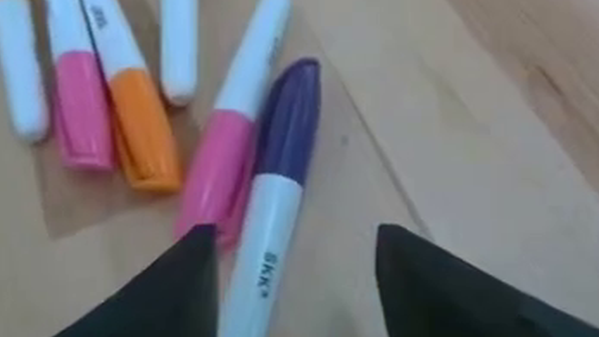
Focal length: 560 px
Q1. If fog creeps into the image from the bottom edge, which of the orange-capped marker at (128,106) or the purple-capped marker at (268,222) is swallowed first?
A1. The purple-capped marker.

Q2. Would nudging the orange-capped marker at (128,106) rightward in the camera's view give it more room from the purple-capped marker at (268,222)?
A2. No.

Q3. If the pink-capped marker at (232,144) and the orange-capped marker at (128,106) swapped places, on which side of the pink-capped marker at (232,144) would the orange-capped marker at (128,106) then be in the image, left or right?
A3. Right.

